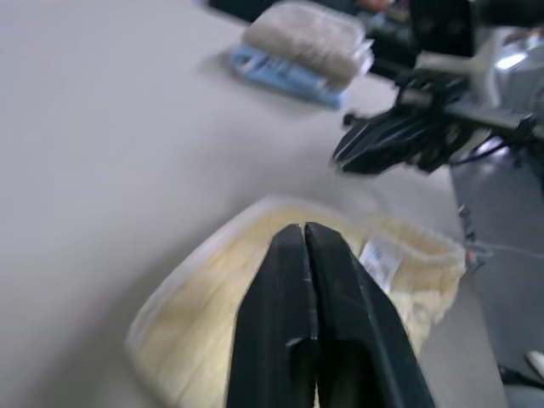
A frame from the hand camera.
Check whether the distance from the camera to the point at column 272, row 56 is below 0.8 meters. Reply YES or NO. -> YES
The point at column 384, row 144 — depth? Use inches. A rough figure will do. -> 7 inches
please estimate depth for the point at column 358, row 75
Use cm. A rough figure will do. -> 43 centimeters
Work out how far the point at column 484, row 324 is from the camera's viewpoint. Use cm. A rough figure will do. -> 24 centimeters
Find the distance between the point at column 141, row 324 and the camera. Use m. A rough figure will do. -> 0.15 meters
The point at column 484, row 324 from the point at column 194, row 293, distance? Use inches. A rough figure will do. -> 8 inches
